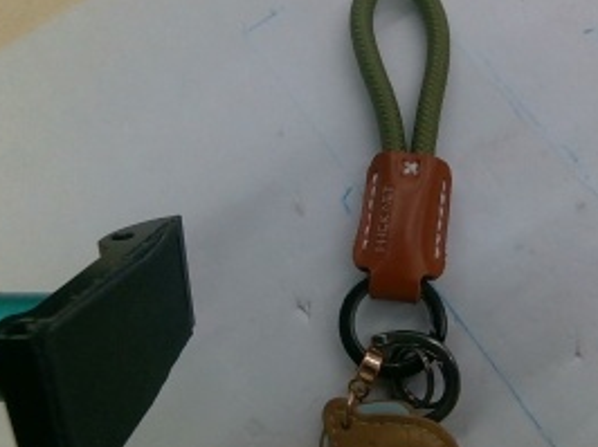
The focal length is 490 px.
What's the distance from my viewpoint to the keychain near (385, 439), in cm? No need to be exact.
12 centimetres.
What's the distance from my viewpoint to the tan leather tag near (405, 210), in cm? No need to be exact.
13 centimetres.
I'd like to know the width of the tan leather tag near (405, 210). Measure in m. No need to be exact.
0.02 metres.
